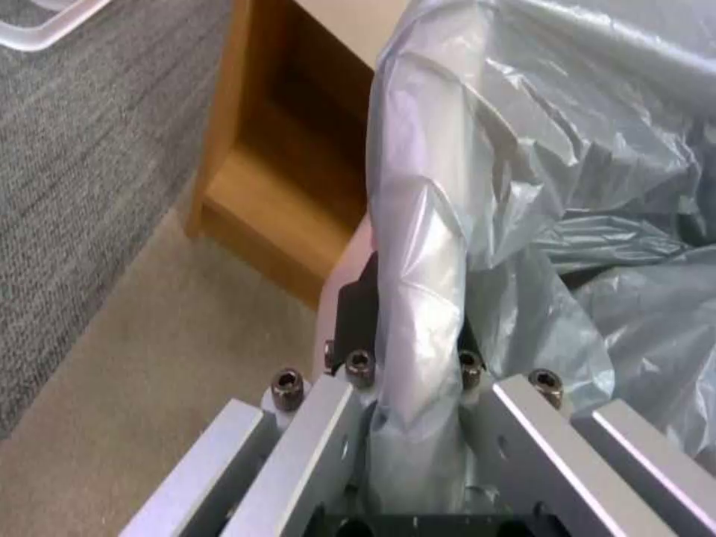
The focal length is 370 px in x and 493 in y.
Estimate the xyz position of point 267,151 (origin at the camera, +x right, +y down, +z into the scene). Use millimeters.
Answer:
(-123, -119, 495)

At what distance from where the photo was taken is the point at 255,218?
442 millimetres

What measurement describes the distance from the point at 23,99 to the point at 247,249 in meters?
0.28

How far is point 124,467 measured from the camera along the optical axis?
334 mm

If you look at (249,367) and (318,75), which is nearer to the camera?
(249,367)

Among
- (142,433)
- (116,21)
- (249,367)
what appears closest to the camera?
(142,433)

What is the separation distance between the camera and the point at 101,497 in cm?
31.8

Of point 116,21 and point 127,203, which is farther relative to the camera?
point 116,21

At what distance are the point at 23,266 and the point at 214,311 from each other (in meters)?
0.18

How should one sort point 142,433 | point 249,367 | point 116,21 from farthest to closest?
1. point 116,21
2. point 249,367
3. point 142,433

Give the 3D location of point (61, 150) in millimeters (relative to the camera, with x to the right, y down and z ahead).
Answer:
(-347, -104, 424)

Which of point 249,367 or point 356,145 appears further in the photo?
point 356,145

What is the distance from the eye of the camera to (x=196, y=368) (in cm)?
40.2

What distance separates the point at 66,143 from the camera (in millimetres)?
429

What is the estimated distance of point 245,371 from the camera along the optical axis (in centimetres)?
42.6

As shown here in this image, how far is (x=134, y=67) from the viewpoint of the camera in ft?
1.73

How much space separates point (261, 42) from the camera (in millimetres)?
387

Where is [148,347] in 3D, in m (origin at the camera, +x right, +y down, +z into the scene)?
(-0.223, 0.063, 0.385)

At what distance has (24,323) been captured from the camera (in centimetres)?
34.0

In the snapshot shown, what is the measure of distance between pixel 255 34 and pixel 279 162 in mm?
159

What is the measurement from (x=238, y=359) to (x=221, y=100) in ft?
0.71

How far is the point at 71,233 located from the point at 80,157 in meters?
0.08

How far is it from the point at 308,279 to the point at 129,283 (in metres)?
0.20
